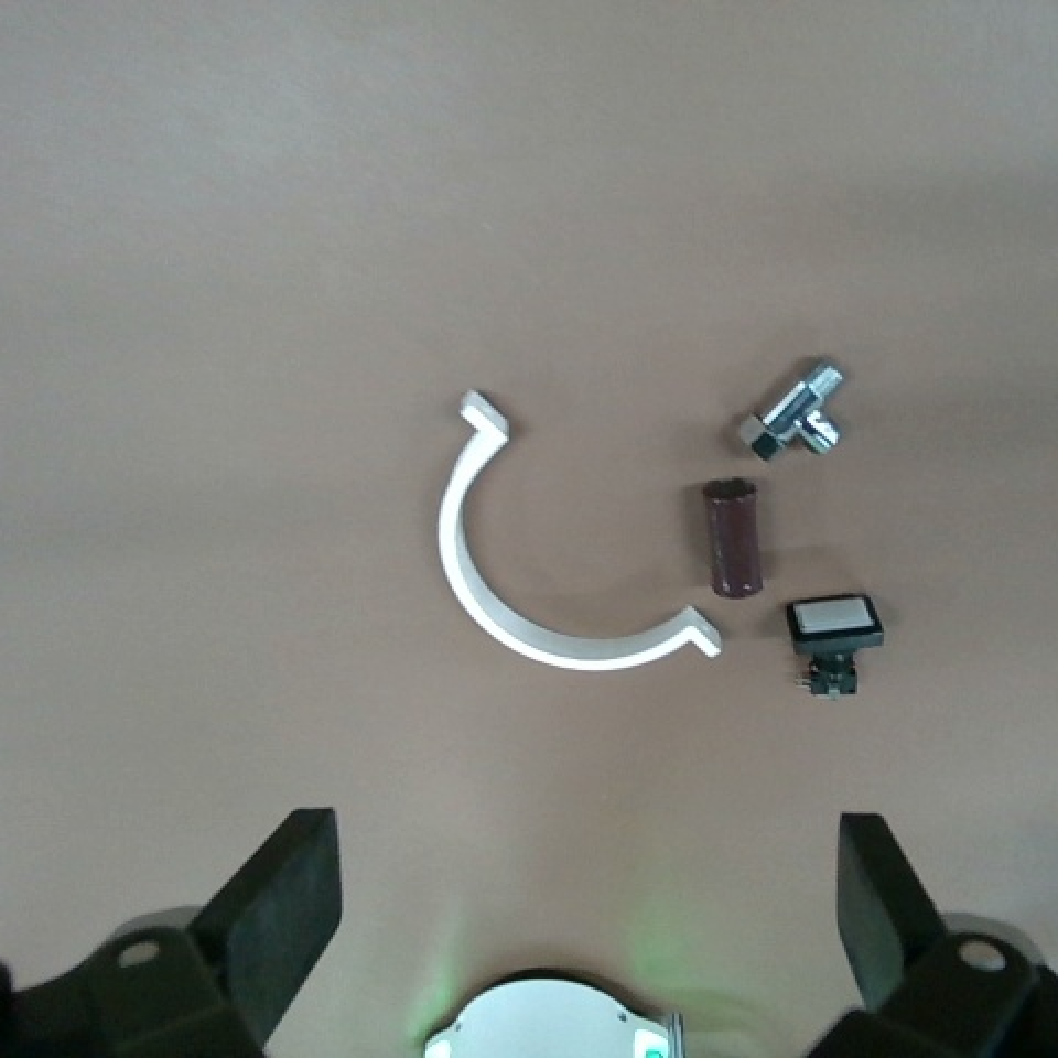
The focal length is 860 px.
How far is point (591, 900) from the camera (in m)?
0.605
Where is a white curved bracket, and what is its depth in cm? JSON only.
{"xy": [569, 651], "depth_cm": 50.0}
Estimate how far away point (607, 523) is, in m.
0.483
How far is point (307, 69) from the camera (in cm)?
38.6
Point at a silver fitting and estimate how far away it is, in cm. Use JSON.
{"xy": [794, 417], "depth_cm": 44.0}
